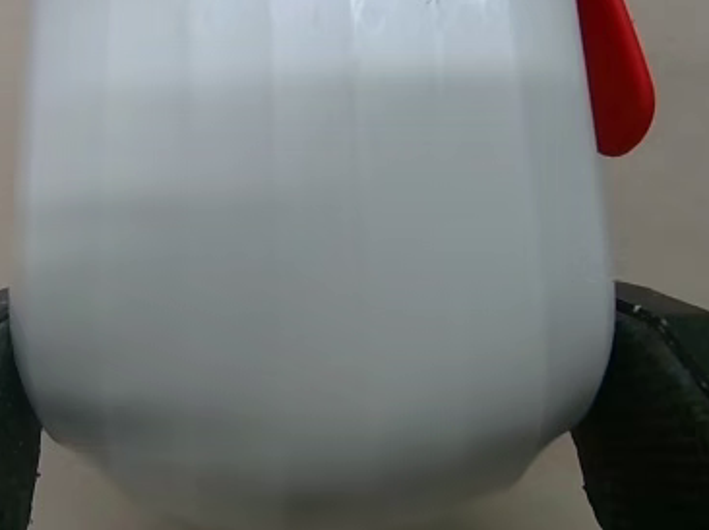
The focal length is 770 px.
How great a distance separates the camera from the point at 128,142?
71 mm

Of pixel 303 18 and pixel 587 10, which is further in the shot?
pixel 587 10

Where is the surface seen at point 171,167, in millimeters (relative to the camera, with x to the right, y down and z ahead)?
(-18, -9, 71)

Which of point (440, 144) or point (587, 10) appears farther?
point (587, 10)

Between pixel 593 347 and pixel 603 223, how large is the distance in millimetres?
13

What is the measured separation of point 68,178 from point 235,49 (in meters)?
0.021

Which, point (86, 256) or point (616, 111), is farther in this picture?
point (616, 111)

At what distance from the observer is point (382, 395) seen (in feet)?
0.228

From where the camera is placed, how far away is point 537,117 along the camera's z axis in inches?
3.09

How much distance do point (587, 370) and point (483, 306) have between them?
0.013m

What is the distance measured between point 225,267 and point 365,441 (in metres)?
0.020

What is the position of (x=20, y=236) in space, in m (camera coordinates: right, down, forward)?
(-0.033, -0.003, 0.071)

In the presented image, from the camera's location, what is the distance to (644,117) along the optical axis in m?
0.095

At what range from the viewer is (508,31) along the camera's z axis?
80 mm

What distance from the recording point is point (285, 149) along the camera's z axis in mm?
72

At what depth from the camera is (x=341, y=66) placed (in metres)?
0.075

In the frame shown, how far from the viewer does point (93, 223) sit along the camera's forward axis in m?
0.070

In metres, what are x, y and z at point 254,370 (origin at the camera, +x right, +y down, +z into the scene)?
(-0.009, 0.010, 0.069)

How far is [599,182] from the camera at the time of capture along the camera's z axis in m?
0.082

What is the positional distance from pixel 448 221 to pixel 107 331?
3.4 cm

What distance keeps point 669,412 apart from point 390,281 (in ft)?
0.096
